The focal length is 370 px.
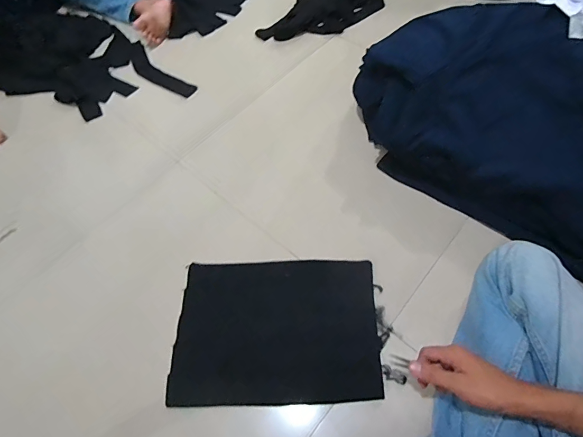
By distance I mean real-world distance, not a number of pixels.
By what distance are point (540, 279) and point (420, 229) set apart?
0.815ft

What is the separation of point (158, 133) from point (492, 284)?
806 millimetres

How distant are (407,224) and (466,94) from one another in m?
0.273

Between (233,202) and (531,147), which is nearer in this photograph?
(531,147)

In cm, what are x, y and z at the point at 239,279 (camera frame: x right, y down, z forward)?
(-9.7, 11.4, 73.1)

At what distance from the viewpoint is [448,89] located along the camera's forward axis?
2.173ft

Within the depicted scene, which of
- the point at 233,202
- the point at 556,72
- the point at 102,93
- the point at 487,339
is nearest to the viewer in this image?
the point at 487,339

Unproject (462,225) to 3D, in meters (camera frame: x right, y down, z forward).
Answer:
(0.339, 0.013, 0.727)

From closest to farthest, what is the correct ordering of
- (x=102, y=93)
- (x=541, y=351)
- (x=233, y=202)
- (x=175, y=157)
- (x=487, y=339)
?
(x=541, y=351) → (x=487, y=339) → (x=233, y=202) → (x=175, y=157) → (x=102, y=93)

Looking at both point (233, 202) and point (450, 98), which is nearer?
point (450, 98)

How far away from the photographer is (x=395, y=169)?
778 millimetres

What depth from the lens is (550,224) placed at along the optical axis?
646 mm

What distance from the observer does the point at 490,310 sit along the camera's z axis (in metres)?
0.562

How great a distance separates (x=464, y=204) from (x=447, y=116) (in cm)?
17.6

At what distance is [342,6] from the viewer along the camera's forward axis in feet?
3.503

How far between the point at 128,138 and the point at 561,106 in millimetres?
937

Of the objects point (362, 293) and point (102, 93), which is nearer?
point (362, 293)

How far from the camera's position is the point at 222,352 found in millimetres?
679

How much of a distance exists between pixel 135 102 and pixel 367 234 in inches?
27.62

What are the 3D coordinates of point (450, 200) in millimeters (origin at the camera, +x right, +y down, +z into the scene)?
(321, -37, 735)

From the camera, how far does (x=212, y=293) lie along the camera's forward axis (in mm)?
727

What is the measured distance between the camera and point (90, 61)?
109.7cm

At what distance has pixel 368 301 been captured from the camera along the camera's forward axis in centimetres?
67.7
